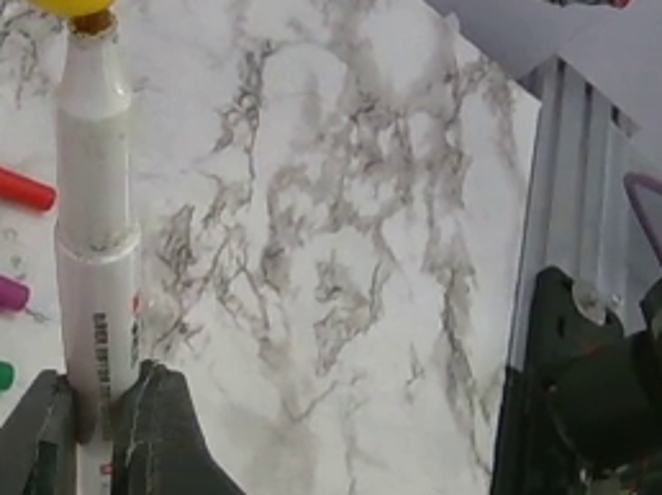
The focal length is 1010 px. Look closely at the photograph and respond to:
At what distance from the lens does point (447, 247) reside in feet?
1.96

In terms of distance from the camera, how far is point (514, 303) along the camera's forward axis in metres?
0.61

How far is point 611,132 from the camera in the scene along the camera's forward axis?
79.4 cm

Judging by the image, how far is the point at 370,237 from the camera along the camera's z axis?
21.78 inches

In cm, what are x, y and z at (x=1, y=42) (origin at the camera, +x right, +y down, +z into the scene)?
(-14.9, -9.3, 43.9)

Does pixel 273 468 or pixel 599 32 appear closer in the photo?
pixel 273 468

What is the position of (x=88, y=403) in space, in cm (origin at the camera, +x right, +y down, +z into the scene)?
(-3.1, 2.0, 12.7)

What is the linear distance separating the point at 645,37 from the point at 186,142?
1.345ft

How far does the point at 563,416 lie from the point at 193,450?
0.48m

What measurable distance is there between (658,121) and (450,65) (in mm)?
202

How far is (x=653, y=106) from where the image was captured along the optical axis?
802 mm

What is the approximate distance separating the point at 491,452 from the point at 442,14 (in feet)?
1.16

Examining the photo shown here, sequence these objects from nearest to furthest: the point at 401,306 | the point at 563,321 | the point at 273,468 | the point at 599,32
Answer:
the point at 273,468 → the point at 401,306 → the point at 563,321 → the point at 599,32

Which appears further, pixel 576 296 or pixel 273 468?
pixel 576 296

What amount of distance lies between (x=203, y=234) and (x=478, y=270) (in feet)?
0.65

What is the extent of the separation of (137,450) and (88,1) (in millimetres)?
50

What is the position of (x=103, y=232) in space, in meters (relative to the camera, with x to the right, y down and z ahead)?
(-0.025, -0.002, 0.107)

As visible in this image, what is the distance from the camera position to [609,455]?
557mm

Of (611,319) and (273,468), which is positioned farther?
(611,319)

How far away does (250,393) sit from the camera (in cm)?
44.6

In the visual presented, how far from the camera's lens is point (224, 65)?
538 mm

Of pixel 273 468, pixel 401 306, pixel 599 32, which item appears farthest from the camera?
pixel 599 32

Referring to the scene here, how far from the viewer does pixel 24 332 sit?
15.00 inches
